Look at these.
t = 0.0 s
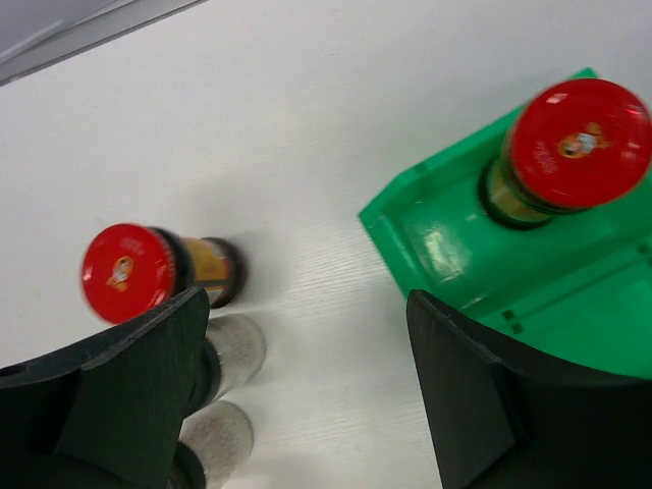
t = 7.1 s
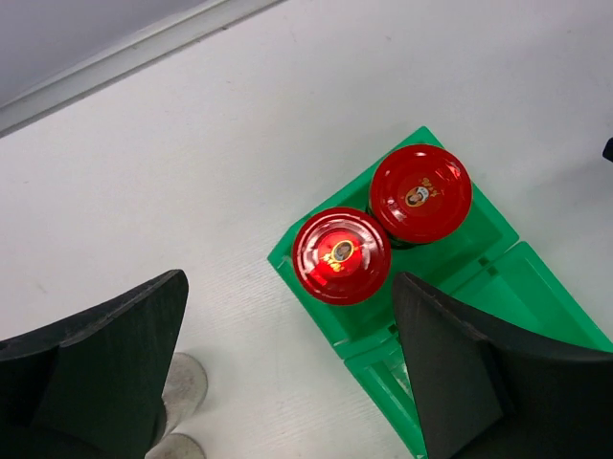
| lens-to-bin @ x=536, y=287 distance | 0.302 m |
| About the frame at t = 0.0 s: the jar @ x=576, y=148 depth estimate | 0.197 m |
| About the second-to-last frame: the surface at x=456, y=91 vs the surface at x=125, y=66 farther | The surface at x=125, y=66 |
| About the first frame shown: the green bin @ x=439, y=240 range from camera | 0.337 m |
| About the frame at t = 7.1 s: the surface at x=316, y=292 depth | 0.247 m |
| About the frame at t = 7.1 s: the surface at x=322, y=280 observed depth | 0.246 m |
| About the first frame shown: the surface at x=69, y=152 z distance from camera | 0.427 m |
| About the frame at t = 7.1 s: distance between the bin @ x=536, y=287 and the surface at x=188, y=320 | 0.330 m |
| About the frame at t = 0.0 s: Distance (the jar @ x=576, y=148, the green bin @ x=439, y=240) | 0.149 m |
